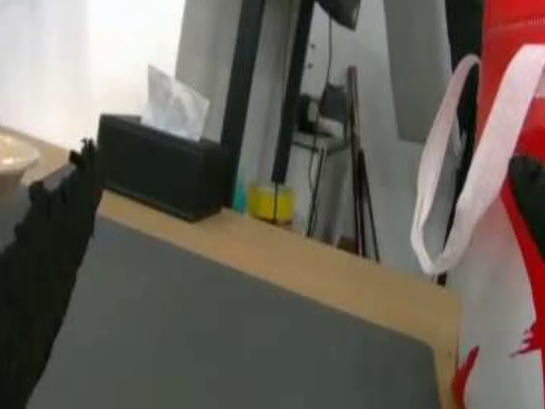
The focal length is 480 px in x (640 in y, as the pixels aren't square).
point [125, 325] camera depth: 0.471 m
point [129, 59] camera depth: 1.035 m
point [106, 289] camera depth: 0.523 m
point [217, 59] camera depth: 1.179 m
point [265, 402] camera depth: 0.428 m
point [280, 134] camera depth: 1.626 m
